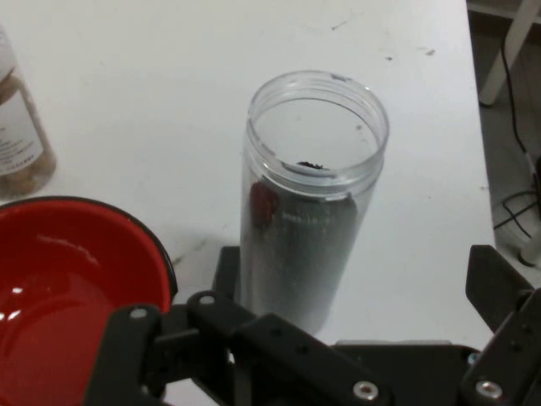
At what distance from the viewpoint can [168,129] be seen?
1.487ft

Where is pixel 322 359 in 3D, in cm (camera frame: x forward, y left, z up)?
(10.4, -1.0, -3.1)

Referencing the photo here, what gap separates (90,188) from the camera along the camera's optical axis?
16.15 inches

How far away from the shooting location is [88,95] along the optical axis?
47.1 cm

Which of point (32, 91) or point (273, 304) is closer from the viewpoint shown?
point (273, 304)

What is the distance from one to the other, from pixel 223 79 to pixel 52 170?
17.9 centimetres

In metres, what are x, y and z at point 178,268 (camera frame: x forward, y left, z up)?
(0.374, 0.066, -0.047)

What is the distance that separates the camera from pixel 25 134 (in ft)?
1.198

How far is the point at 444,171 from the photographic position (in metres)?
0.445

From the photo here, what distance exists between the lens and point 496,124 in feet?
4.181

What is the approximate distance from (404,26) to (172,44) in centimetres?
24.9

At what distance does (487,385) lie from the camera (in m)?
0.098

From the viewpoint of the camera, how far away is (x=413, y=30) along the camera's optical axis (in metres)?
0.563

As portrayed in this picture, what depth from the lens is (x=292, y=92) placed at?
24.1 cm

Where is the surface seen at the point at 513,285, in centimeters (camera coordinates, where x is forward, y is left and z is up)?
(15.4, -7.2, -2.4)

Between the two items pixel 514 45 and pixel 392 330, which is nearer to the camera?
pixel 392 330

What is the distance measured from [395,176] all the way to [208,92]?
18.9cm

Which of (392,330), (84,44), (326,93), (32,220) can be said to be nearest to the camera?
(326,93)

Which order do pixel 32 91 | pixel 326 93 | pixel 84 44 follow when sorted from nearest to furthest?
pixel 326 93, pixel 32 91, pixel 84 44

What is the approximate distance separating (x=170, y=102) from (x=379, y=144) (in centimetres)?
29.1

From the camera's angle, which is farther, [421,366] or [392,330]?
[392,330]

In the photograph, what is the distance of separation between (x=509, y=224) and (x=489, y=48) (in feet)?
1.943

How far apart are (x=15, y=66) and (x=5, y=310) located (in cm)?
15.9
